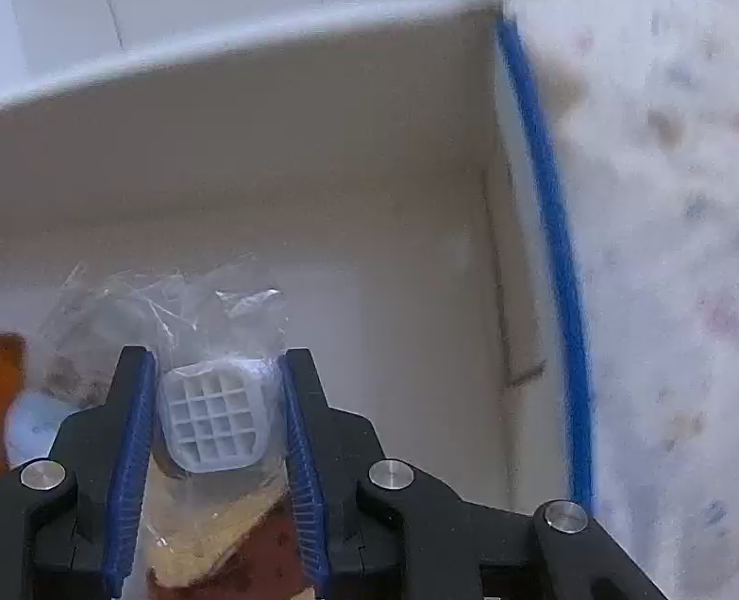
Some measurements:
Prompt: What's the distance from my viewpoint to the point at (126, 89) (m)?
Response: 0.20 meters

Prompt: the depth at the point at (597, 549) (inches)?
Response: 3 inches

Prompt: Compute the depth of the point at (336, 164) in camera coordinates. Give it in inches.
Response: 11 inches

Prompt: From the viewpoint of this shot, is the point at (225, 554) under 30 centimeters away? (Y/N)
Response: Y

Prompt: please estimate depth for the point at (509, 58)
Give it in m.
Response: 0.18 meters

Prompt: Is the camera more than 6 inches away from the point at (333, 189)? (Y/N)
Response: Y

